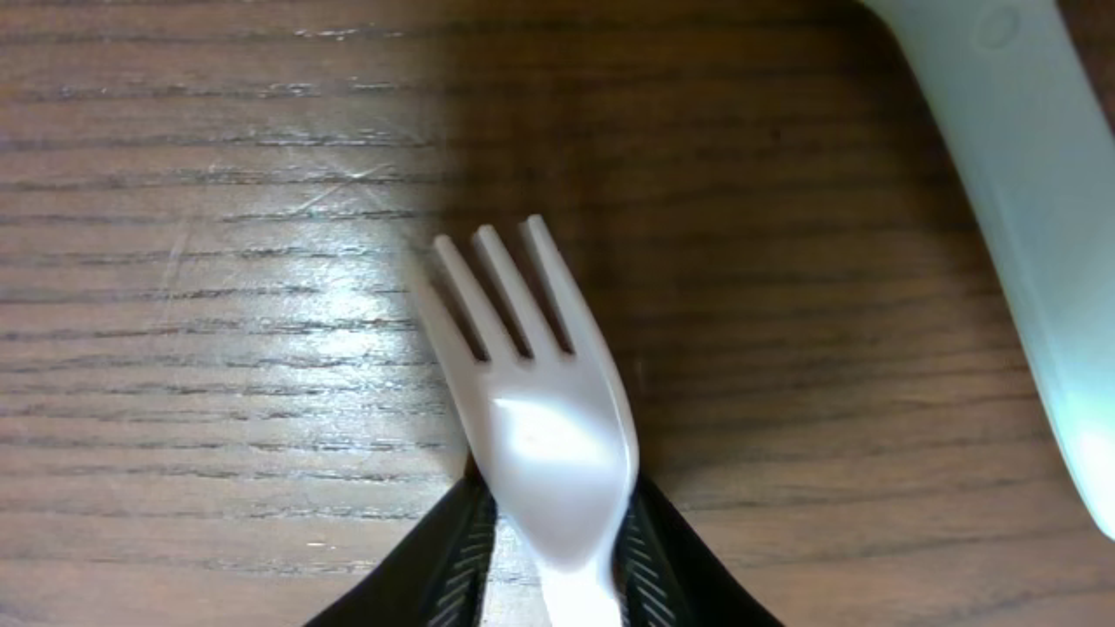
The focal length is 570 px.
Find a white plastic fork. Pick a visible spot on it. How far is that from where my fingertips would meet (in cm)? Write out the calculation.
Where the fingertips would meet: pixel (551, 518), depth ≈ 9.5 cm
White plastic fork: pixel (544, 410), depth ≈ 8.2 cm
Forward = object depth - fingertip depth = 8.2 - 9.5 = -1.3 cm
Right of the fingertips ≈ -0.1 cm
Down from the fingertips ≈ -2.0 cm
Total distance = √(forward² + right² + down²) = √((-1.3)² + (-0.1)² + (-2.0)²) = 2.4 cm
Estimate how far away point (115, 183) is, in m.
0.072
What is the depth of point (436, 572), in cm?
6.7
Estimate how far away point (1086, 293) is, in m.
0.072
